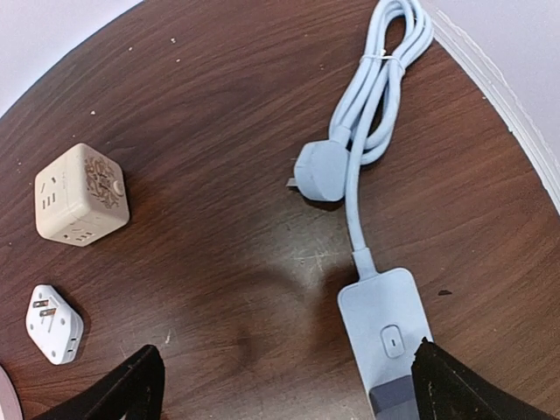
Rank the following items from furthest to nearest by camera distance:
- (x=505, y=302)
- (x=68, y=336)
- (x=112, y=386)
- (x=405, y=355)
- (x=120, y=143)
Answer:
(x=120, y=143)
(x=68, y=336)
(x=505, y=302)
(x=405, y=355)
(x=112, y=386)

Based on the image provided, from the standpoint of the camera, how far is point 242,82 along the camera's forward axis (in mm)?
231

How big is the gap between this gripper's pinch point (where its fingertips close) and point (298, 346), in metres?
0.090

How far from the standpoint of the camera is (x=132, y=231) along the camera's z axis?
0.213 m

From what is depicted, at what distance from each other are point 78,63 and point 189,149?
24.8 cm

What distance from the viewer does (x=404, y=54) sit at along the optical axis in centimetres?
19.7

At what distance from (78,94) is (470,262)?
0.414 meters

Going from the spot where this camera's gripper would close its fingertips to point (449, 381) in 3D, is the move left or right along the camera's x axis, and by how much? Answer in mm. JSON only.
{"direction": "right", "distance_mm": 47}

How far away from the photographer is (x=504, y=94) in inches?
7.70

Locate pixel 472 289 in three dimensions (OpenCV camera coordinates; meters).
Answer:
(0.126, 0.054, 0.166)

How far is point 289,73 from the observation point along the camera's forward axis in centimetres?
22.6

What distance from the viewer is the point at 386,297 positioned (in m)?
0.149

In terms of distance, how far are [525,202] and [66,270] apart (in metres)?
0.387

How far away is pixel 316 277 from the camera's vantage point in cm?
18.4

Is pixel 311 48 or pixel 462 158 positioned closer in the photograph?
pixel 462 158

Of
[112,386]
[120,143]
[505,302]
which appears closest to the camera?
[112,386]

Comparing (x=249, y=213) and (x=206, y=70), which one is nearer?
(x=249, y=213)

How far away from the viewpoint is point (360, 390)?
0.161 meters

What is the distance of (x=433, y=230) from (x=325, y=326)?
3.71 inches

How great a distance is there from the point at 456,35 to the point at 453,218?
0.221m

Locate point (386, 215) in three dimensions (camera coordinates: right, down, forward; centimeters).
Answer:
(6.7, 0.5, 18.7)

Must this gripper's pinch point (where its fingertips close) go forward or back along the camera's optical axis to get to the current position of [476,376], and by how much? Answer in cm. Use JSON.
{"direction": "back", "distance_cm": 2.9}

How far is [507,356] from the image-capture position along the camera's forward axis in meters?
0.148

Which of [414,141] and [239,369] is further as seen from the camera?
[414,141]

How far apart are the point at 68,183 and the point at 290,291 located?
168 millimetres

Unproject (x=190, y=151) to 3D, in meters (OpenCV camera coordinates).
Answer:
(-0.073, -0.044, 0.221)

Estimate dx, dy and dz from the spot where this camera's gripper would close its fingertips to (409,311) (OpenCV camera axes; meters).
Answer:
(0.066, 0.002, 0.052)
